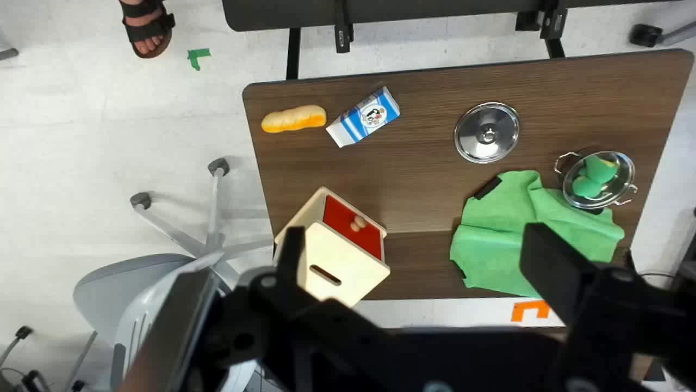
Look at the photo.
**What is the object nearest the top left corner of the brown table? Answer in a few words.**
A toy bread roll

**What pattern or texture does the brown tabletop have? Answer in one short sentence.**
The tabletop has a streaky wood grain pattern.

**How big is the depth gap between the point at [679, 232] and the lid near [486, 132]? Spell it out.**
ninety-three centimetres

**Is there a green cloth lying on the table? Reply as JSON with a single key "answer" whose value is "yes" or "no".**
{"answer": "yes"}

**does the point at [465, 193] sit further than 90 centimetres away from the lens
Answer yes or no.**
no

**In this image, is the brown table near [418, 175] over 89 centimetres away from the camera? Answer yes or no.**
no

**Estimate how far from the lens the point at [553, 123] is. Spell it out.**
sixty centimetres

